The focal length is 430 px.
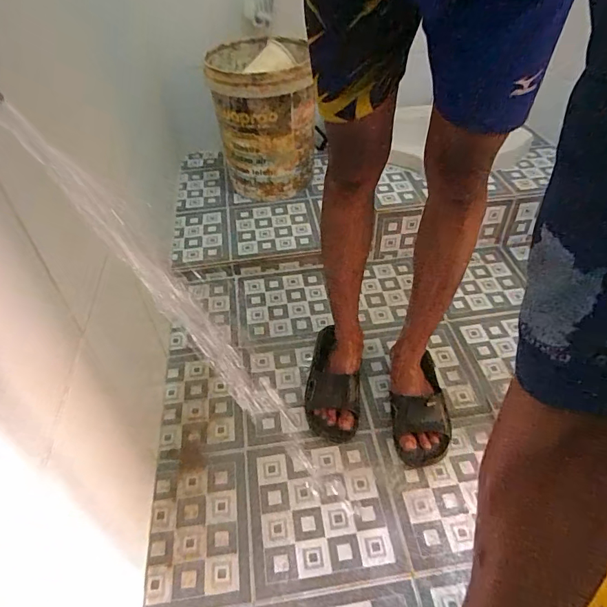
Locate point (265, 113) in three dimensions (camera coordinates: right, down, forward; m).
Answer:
(-0.096, -0.477, 1.092)

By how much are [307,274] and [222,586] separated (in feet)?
2.333

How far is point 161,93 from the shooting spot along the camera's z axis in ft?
4.039

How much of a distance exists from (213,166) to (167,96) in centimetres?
25.1

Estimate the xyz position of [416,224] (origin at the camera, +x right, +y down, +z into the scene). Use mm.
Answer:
(292, -205, 1121)

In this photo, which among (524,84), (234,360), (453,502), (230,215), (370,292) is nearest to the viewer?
(524,84)

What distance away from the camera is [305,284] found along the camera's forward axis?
113.1cm

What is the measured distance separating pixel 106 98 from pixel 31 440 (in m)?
0.921

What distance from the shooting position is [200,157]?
1493mm

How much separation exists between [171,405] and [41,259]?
0.480 meters

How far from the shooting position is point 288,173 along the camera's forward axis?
124.4 centimetres

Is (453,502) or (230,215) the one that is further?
(230,215)

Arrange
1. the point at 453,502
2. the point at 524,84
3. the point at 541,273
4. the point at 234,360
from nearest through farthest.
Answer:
the point at 541,273
the point at 524,84
the point at 453,502
the point at 234,360

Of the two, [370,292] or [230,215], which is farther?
[230,215]

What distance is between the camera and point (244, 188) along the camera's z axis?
51.23 inches

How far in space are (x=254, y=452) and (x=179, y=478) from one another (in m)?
0.141

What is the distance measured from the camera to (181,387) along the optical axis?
3.016 feet

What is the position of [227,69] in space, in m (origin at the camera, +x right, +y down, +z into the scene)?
(-0.213, -0.656, 1.216)

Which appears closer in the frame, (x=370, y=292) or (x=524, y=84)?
(x=524, y=84)

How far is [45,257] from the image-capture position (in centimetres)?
49.1

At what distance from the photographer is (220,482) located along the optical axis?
78.3 cm

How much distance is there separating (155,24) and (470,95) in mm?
966

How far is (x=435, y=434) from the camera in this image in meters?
0.809
